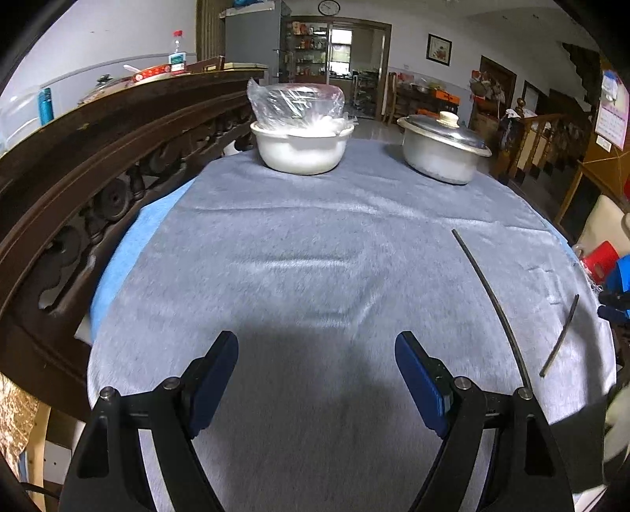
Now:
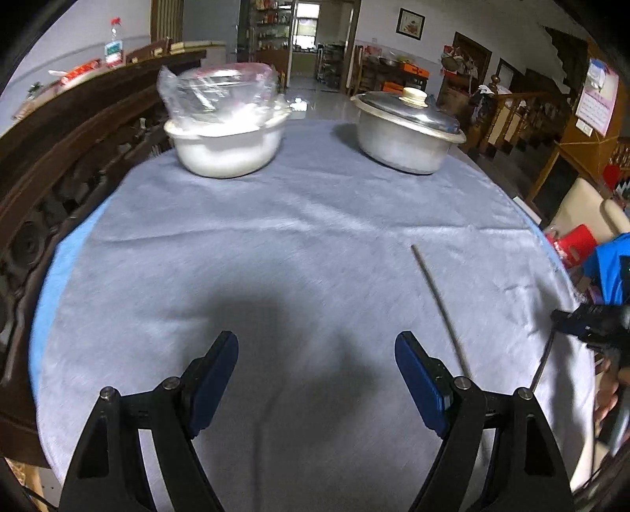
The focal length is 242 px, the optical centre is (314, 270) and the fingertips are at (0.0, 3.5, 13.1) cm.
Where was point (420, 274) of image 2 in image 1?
[460, 249]
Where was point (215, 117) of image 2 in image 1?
[300, 123]
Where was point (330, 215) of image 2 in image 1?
[390, 204]
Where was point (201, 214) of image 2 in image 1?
[286, 196]
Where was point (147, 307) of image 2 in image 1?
[243, 254]
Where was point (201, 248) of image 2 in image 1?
[291, 218]
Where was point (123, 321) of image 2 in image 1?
[216, 264]
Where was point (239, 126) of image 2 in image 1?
[318, 132]
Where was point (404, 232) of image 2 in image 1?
[446, 221]
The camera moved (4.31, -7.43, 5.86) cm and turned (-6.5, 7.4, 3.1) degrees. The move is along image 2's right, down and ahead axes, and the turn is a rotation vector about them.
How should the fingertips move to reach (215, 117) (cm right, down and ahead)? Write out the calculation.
In image 1: (300, 123)
Lens distortion: too large to triangulate
Estimated depth ~ 22.5 cm
Right of the camera ~ -11.6 cm
Down from the camera ~ -17.9 cm
From the fingertips = (right, down, depth) - fingertips = (-11.6, -17.9, 22.5) - (0.0, 3.5, 13.1) = (-11.6, -21.4, 9.4) cm
Between the fingers? no
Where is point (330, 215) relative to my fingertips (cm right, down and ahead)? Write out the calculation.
In image 1: (390, 204)
Lens distortion: too large to triangulate
Estimated depth ~ 27.7 cm
Right of the camera = (x - centre x) * depth / focal length = (330 - 314) * 27.7 / 242 = 1.8 cm
Down from the camera = (y - centre y) * depth / focal length = (215 - 270) * 27.7 / 242 = -6.3 cm
From the fingertips = (right, down, depth) - fingertips = (1.8, -6.3, 27.7) - (0.0, 3.5, 13.1) = (1.8, -9.8, 14.6) cm
Between the fingers? no
